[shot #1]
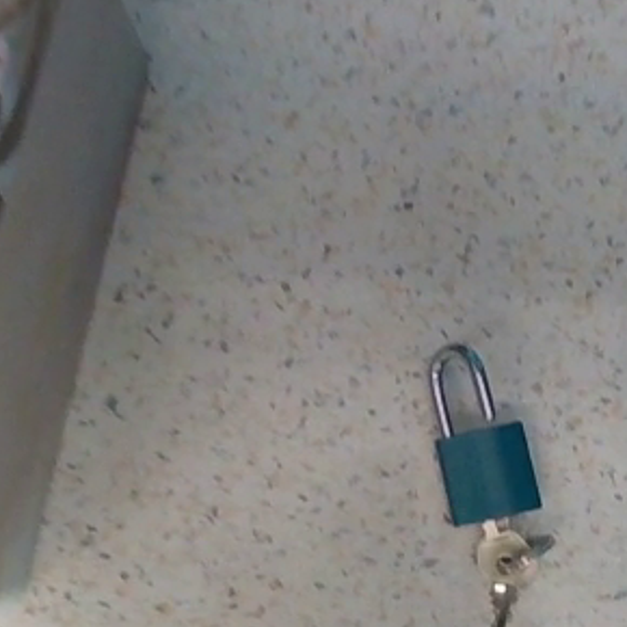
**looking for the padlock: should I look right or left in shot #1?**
Right

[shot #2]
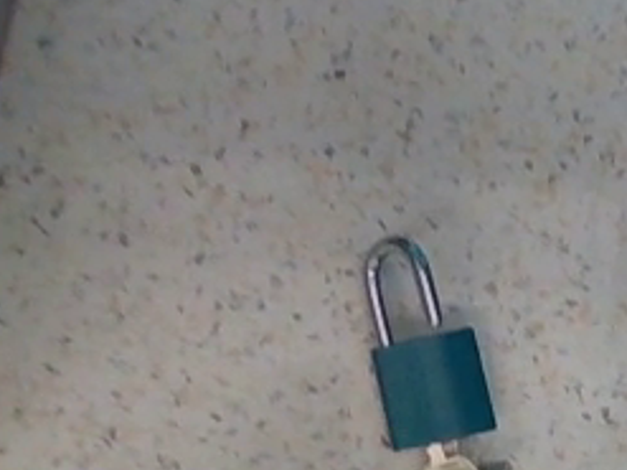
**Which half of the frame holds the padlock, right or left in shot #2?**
Right

